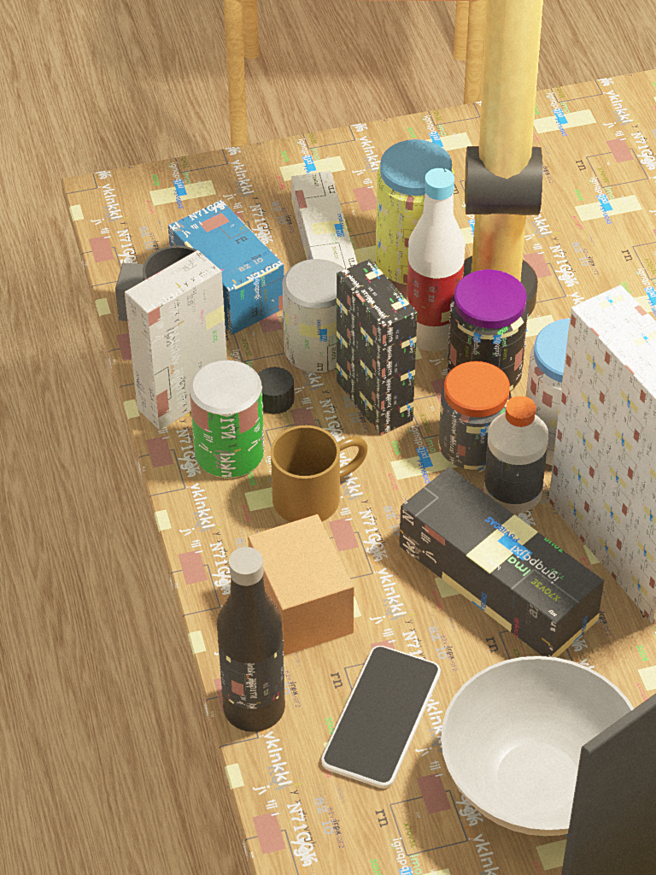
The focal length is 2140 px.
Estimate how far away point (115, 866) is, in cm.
280.2
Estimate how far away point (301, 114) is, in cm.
376.7
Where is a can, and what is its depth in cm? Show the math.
Position in the image: (311, 315)
Edges: (305, 371), (315, 259)
Span in pixels = sqrt((315 - 305)**2 + (371 - 259)**2) = 112 px
Real span ~ 12.5 cm
Depth = focal length * real span / span in pixels = 2140 * 12.5 / 112 = 238.8 cm
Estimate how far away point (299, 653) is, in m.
2.103
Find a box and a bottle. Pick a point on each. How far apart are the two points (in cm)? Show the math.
Box: at (306, 583), depth ~ 206.2 cm
Bottle: at (516, 456), depth ~ 214.7 cm
Gap in the image plane ~ 24.2 cm
Depth gap = 214.7 - 206.2 = 8.5 cm
Distance = sqrt(gap in the image plane**2 + depth gap**2) = sqrt(24.2**2 + 8.5**2) = 25.6 cm
